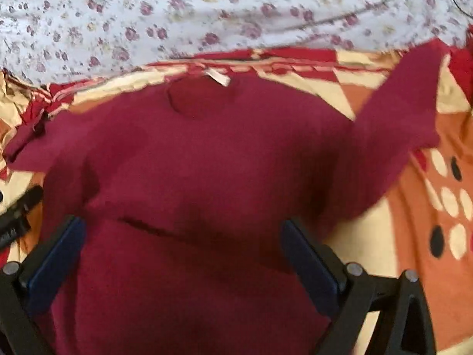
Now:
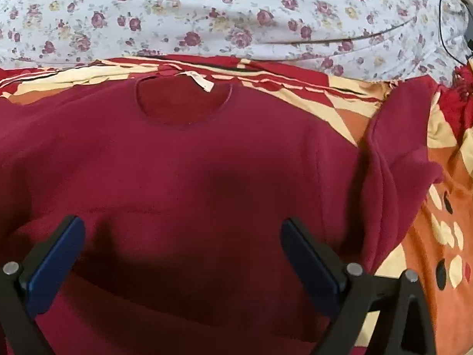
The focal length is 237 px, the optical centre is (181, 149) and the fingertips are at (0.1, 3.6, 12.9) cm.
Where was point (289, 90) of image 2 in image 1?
[297, 73]
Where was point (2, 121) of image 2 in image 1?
[66, 127]
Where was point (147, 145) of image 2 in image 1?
[179, 134]
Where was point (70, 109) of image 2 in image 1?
[121, 113]
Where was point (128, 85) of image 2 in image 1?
[162, 89]
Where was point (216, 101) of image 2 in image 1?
[231, 94]
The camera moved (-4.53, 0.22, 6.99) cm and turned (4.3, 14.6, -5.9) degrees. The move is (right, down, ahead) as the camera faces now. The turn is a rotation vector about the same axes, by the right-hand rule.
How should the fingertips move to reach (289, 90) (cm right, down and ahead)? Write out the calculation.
In image 1: (297, 73)
Lens distortion: too large to triangulate
Depth ≈ 29.2 cm
Right of the camera ≈ 14.8 cm
Down from the camera ≈ -8.2 cm
From the fingertips = (right, down, depth) - fingertips = (14.8, -8.2, 29.2) - (0.1, 3.6, 12.9) = (14.7, -11.8, 16.3) cm
Would the fingertips close on that exact spot? no
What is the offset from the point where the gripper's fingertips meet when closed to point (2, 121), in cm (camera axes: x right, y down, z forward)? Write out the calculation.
In image 1: (66, 127)
Lens distortion: too large to triangulate
Depth ≈ 22.9 cm
Right of the camera ≈ -22.0 cm
Down from the camera ≈ -3.5 cm
From the fingertips = (right, down, depth) - fingertips = (-22.0, -3.5, 22.9) - (0.1, 3.6, 12.9) = (-22.1, -7.1, 10.0) cm
Would the fingertips close on that exact spot? no
